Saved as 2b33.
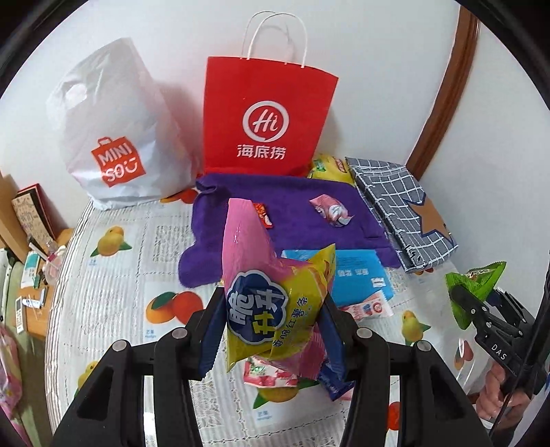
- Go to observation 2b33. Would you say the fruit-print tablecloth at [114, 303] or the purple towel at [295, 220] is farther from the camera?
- The purple towel.
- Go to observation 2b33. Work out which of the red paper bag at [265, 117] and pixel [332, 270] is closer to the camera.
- Pixel [332, 270].
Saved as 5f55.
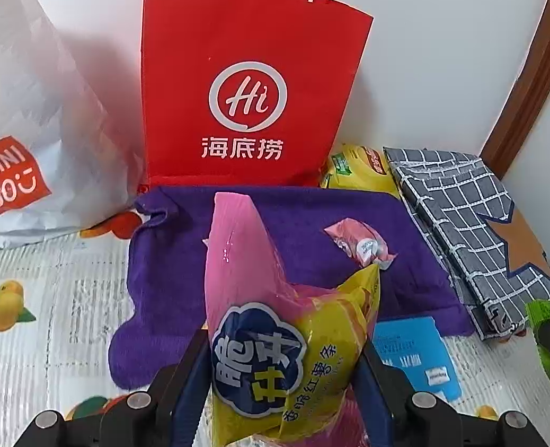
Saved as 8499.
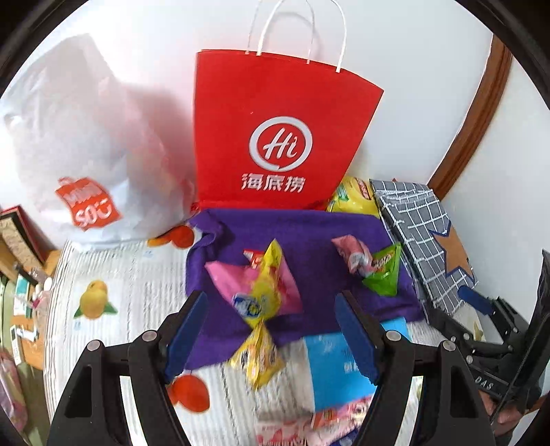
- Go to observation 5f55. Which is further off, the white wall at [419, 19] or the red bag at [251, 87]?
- The white wall.
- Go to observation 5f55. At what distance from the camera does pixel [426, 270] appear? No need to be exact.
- About 14 inches.
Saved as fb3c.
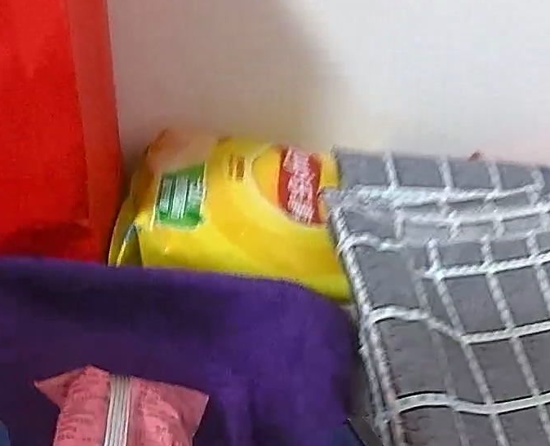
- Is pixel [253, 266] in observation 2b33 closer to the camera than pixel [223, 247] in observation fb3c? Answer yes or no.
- Yes.
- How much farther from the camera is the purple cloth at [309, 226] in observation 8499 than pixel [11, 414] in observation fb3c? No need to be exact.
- 7 inches.
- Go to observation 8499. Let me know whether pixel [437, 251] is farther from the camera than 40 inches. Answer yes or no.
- No.
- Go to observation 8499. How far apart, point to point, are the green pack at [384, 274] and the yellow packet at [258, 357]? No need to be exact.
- About 9 inches.
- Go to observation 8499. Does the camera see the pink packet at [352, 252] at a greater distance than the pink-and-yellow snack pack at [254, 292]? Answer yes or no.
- Yes.
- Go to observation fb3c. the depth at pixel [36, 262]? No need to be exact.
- About 10 inches.
